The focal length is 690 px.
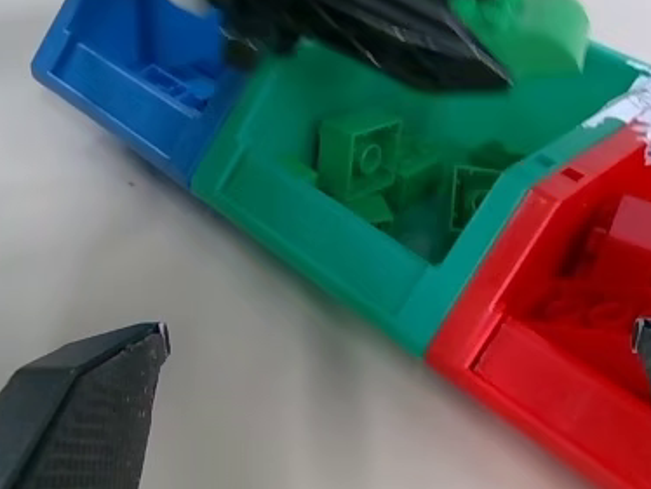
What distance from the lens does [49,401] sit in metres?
0.071

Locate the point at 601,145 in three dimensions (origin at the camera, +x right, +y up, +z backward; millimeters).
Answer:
(99, 35, -243)

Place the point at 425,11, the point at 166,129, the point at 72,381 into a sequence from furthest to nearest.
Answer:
the point at 166,129 > the point at 425,11 > the point at 72,381

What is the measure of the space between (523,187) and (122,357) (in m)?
0.159

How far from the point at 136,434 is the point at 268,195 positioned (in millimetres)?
178

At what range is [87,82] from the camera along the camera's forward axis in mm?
311

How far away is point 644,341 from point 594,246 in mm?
142

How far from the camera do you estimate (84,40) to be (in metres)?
0.321

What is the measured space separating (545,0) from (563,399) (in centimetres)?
12.7

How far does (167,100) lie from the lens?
0.954 ft

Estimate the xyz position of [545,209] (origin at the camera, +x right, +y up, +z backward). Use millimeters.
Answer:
(68, 11, -211)

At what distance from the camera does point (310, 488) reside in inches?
8.57

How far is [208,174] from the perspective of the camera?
27.1cm

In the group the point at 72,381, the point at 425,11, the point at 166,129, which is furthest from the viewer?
the point at 166,129

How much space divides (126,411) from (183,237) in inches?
9.03

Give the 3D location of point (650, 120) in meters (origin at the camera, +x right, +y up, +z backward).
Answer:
(0.126, 0.048, -0.261)

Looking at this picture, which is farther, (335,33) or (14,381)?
(335,33)

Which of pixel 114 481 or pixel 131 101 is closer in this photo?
pixel 114 481

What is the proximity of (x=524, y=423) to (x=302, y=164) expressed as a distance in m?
0.135

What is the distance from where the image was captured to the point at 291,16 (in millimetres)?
220

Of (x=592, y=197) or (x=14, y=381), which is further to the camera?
(x=592, y=197)

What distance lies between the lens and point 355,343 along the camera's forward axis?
0.875 ft

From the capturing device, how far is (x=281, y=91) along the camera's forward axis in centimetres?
26.9
